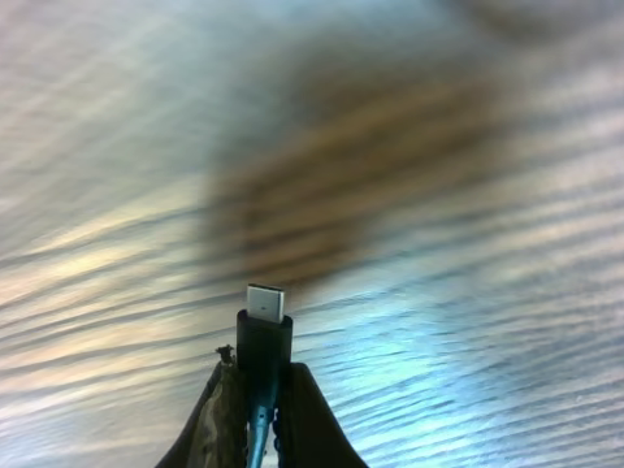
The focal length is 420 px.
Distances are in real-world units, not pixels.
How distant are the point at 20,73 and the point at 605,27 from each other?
0.422 ft

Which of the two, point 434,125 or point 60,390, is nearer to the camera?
point 434,125

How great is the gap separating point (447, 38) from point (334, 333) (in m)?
0.075

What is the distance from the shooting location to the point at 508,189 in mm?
98

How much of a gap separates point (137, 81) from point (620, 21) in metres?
0.101

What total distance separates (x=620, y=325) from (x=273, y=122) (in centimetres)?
9.7

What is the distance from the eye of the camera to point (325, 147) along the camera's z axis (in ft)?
0.321

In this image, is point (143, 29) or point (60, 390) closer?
point (143, 29)

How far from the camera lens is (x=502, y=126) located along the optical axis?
9.4 cm

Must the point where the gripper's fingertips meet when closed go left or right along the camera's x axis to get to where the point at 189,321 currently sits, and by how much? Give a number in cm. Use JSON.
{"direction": "left", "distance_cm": 2.7}

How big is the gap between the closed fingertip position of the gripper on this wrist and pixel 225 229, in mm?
40

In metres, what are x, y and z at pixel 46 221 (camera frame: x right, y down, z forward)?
(-0.073, -0.003, 0.110)

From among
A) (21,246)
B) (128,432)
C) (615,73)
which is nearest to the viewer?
(615,73)

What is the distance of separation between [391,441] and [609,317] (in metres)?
0.066

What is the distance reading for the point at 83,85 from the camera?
0.317 feet

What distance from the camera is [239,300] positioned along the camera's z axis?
114mm

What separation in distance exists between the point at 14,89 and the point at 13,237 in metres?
0.041

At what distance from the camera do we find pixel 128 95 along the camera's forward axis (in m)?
0.097

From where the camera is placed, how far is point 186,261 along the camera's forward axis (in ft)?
0.365

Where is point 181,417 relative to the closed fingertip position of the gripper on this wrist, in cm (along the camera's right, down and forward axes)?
(-3.3, 2.4, 3.6)

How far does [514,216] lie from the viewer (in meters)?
0.101

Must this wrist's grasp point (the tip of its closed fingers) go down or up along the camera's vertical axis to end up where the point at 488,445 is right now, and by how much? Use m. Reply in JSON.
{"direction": "down", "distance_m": 0.026}

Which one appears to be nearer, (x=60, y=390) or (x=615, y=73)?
(x=615, y=73)

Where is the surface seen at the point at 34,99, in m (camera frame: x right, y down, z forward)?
(-0.069, -0.034, 0.099)

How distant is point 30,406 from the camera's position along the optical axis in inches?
5.32

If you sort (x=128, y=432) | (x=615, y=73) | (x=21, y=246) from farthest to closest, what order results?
(x=128, y=432), (x=21, y=246), (x=615, y=73)

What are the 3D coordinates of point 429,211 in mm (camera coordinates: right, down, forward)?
(27, -5, 102)
